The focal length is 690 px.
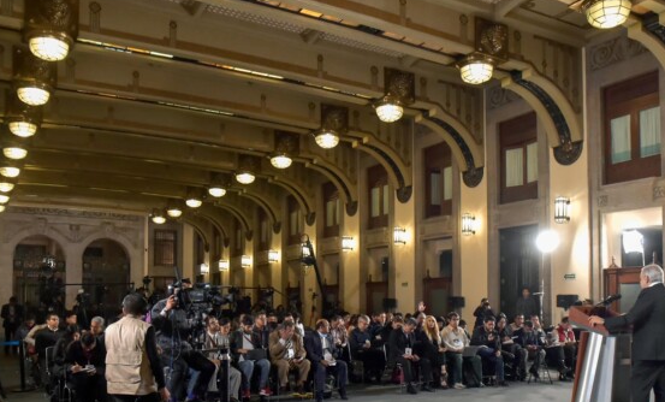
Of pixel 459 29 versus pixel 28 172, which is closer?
pixel 459 29

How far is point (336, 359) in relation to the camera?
10.7 metres

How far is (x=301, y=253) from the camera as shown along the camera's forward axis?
79.8ft

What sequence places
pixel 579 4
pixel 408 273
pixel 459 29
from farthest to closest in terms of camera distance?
pixel 408 273, pixel 459 29, pixel 579 4

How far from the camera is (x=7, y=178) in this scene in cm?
2286

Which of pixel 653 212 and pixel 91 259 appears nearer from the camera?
pixel 653 212

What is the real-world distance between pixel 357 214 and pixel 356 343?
28.9 ft

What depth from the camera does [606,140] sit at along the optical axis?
13.3 m

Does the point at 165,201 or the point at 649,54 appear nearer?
the point at 649,54

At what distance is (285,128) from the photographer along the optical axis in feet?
57.4

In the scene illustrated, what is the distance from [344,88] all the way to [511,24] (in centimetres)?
347

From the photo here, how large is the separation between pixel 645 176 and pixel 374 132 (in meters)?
7.24

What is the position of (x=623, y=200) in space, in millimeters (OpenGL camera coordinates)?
(5344, 11, -12544)

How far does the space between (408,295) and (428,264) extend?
983 millimetres

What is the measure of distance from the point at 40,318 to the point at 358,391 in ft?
37.6

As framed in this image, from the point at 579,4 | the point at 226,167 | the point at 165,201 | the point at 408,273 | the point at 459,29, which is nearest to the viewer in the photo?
the point at 579,4

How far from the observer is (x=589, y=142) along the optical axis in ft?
43.7

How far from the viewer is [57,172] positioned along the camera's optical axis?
939 inches

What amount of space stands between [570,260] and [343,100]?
577 centimetres

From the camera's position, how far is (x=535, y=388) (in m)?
10.7

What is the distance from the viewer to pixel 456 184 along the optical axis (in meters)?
16.8

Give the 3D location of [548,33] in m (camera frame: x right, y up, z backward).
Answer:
(4.03, 3.12, -12.85)

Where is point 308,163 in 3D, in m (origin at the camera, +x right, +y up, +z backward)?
(-0.70, 1.11, -20.39)
